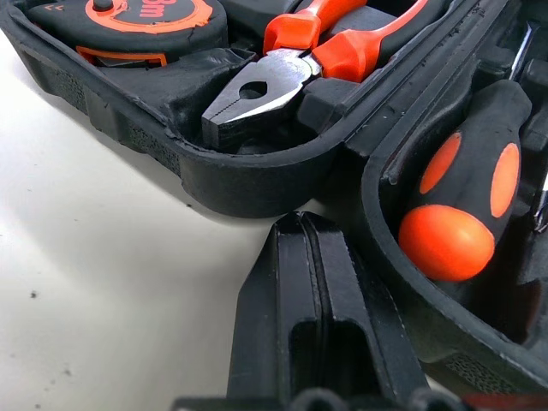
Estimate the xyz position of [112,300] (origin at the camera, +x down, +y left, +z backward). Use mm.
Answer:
(23, 40, -84)

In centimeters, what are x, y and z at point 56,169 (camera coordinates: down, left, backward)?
(-1.2, 6.7, -10.5)

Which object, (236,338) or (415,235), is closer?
(236,338)

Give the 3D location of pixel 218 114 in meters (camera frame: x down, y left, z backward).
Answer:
(-0.025, 0.014, -0.090)

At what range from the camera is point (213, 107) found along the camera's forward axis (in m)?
0.09

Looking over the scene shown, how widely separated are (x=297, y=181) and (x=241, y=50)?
62 mm

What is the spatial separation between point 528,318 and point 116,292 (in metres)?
0.09

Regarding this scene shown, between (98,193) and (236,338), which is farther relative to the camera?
(98,193)

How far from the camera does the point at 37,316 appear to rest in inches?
3.14

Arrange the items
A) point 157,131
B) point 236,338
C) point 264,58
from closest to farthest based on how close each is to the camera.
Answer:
1. point 236,338
2. point 157,131
3. point 264,58

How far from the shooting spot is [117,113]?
8.7 centimetres

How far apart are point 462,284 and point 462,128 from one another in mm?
45

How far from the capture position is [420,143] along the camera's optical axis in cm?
9.2

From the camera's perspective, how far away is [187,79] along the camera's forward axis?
10.0cm

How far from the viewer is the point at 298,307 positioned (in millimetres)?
58

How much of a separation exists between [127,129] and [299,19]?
0.219 feet

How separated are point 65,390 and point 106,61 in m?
0.09

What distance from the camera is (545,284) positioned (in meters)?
0.07

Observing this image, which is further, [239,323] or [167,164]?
[167,164]

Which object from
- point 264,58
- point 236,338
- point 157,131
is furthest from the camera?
point 264,58

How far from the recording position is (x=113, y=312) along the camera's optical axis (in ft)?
0.27

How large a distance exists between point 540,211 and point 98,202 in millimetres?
125

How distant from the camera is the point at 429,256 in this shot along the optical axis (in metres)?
0.08
